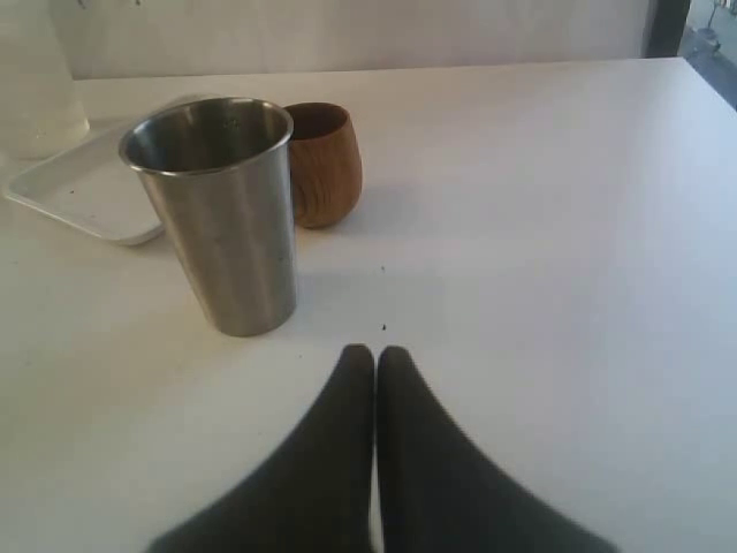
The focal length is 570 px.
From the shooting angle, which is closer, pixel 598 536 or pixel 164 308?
pixel 598 536

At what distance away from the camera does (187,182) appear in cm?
25.7

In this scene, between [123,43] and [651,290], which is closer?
[651,290]

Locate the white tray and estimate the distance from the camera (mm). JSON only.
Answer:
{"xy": [81, 189], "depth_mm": 512}

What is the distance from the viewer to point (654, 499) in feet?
0.81

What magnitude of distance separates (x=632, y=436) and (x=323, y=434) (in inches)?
9.43

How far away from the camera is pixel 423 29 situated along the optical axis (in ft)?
2.27

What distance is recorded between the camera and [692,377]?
0.30m

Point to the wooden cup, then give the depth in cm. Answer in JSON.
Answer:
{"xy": [324, 160], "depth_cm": 39.1}

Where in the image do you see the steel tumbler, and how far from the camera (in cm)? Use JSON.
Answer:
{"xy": [220, 214], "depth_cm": 27.5}

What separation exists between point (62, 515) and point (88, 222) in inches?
10.32

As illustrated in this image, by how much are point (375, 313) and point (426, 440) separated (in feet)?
0.90

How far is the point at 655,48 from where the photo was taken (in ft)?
2.26

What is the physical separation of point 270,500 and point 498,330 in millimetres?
285

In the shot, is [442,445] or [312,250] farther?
[312,250]

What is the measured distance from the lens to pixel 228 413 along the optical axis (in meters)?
0.30

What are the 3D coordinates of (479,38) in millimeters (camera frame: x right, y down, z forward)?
(137, -259, 694)

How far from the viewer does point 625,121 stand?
547mm

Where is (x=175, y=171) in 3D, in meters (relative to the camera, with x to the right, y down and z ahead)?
(-0.105, -0.044, 0.313)

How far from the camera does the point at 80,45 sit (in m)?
0.74
